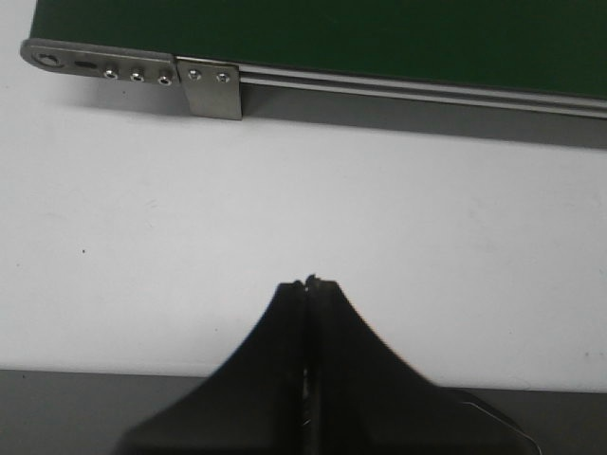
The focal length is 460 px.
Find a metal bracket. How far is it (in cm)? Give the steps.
Position in the image: (211, 82)
Edge pixels: (182, 86), (239, 91)
Size in pixels = √((239 - 182)² + (91 - 86)²) = 57 px
Real size ≈ 3.3 cm
Depth = focal length · real size / size in pixels = 460 · 3.3 / 57 = 26.6 cm
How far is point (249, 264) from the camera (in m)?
0.300
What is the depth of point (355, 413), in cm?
6.6
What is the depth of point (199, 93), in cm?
28.5
